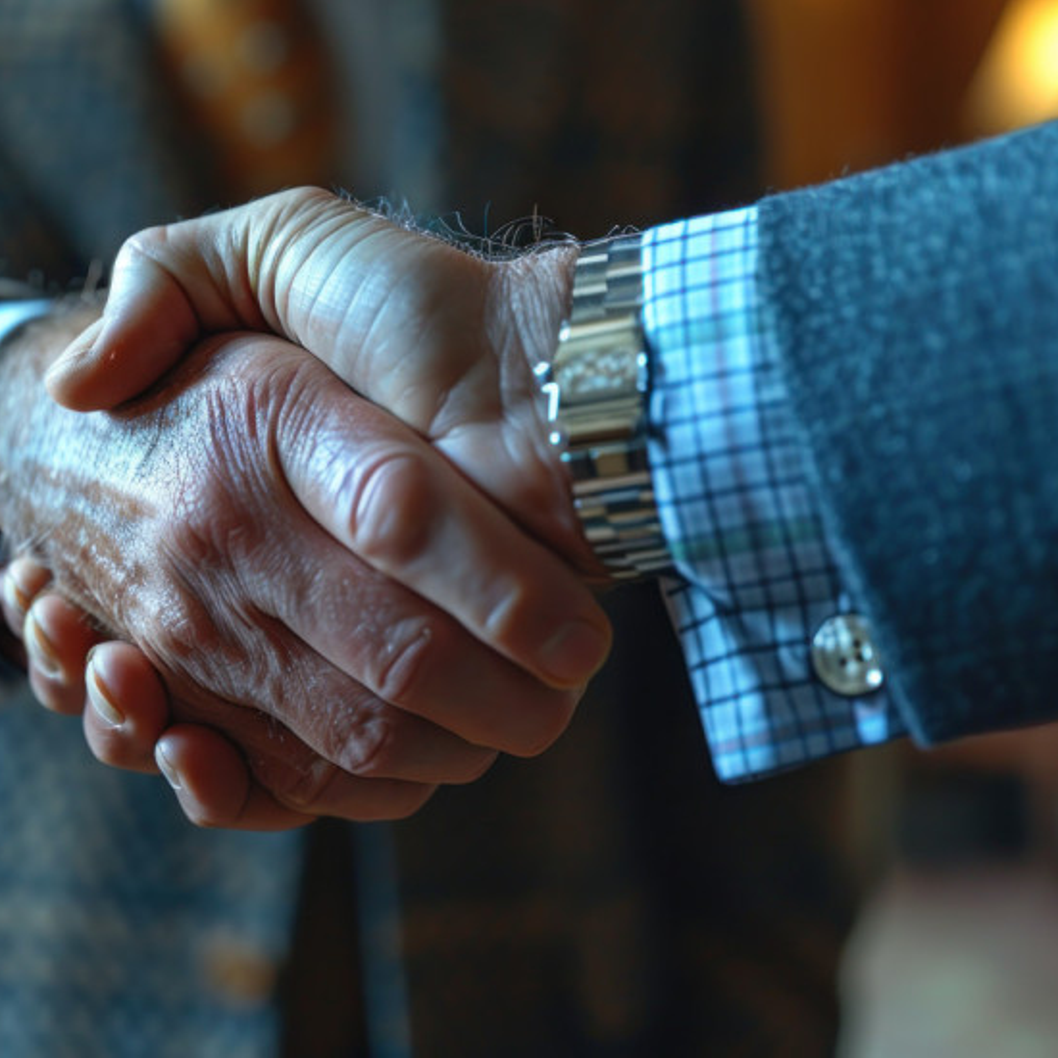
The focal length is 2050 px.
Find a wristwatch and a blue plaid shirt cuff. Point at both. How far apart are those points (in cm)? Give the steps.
Wristwatch: pixel (606, 408), depth ≈ 37.1 cm
Blue plaid shirt cuff: pixel (739, 512), depth ≈ 36.4 cm
Offset across the image ≈ 2.9 cm
Depth offset = 37.1 - 36.4 = 0.7 cm
Distance = √(offset across the image² + depth offset²) = √(2.9² + 0.7²) = 3.0 cm
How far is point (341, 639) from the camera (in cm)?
38.5
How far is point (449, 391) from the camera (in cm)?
38.8
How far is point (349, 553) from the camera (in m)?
0.384
